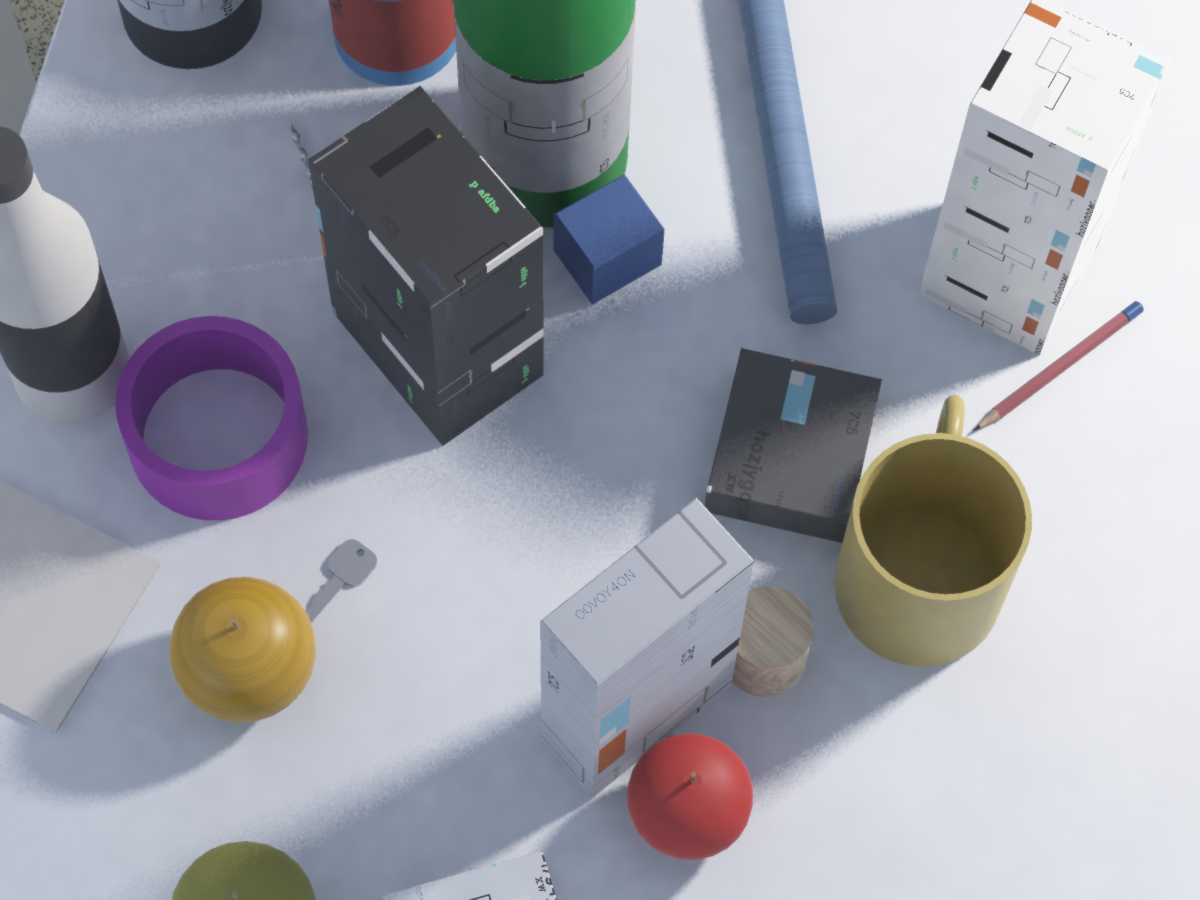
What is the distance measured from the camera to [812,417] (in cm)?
146.7

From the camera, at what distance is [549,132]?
1.442 meters

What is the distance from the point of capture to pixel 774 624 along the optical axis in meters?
1.407

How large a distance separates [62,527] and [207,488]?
8.7 cm

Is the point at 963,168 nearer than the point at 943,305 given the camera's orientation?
Yes

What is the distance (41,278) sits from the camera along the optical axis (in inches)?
53.22

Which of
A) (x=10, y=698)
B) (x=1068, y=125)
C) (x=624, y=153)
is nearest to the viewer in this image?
(x=1068, y=125)

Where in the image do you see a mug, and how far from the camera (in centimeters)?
(932, 543), 146.8 centimeters

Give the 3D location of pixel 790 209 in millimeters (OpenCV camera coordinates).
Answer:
(99, -125, 1516)

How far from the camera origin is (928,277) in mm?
1503

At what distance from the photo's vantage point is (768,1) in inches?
61.54

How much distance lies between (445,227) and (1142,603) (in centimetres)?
40.3

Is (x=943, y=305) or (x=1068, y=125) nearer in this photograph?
(x=1068, y=125)

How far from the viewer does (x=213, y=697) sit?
138.5cm

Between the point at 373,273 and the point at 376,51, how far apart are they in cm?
19.5

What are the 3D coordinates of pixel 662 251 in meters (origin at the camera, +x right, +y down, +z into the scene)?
(0.032, -0.103, 1.514)

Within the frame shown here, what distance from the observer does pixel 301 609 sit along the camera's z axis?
4.613ft

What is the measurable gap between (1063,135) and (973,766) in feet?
1.031
